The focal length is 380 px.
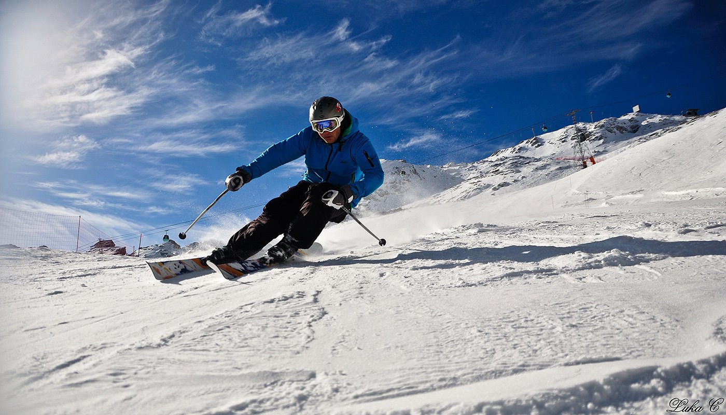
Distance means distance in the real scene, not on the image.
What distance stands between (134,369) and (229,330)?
35 centimetres

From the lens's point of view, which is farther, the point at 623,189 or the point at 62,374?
the point at 623,189

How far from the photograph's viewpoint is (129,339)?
1.33m

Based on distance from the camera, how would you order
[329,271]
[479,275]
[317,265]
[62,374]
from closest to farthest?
[62,374] → [479,275] → [329,271] → [317,265]

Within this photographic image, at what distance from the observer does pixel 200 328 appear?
4.61ft

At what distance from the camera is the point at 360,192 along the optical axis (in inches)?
163

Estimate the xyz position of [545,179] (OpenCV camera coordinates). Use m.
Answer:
(25.39, -3.93, 52.53)

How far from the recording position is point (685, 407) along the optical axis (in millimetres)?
845

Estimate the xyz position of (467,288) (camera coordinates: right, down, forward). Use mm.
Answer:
(525, 408, 1899)

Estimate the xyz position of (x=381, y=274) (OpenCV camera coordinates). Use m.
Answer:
(0.12, 0.44, 2.49)

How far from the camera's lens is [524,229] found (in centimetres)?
473

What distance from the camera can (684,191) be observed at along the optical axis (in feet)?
30.7

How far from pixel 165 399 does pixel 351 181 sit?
12.1 feet

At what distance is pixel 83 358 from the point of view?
1152 millimetres

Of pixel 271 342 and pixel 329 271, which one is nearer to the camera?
pixel 271 342

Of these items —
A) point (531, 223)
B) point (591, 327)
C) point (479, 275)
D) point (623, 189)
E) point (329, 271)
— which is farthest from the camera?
point (623, 189)

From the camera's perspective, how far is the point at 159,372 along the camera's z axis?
3.42 feet

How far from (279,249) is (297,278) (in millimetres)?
1154

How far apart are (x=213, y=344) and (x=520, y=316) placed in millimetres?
1088

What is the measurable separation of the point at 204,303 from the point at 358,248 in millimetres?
3012

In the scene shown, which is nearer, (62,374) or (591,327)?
(62,374)

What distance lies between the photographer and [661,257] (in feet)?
7.66

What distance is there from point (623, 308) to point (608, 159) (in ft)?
58.9
